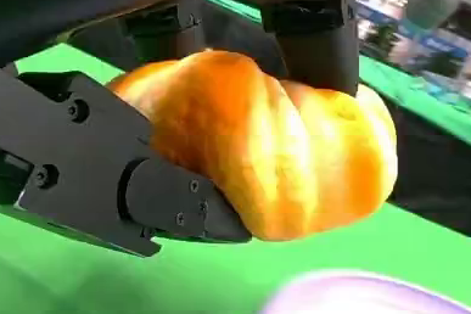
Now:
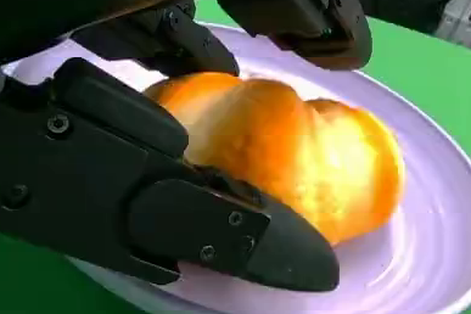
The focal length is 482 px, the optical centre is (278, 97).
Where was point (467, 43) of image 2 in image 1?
out of view
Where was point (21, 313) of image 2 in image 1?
out of view
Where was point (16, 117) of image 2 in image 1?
on the gripper
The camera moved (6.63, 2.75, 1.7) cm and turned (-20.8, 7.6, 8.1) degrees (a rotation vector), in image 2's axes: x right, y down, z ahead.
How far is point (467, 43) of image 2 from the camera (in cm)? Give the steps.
Match in image 1: out of view, so can't triangulate
Depth: about 96.8 cm
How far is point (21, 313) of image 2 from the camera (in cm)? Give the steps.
Match in image 1: out of view, so can't triangulate
Depth: about 12.1 cm
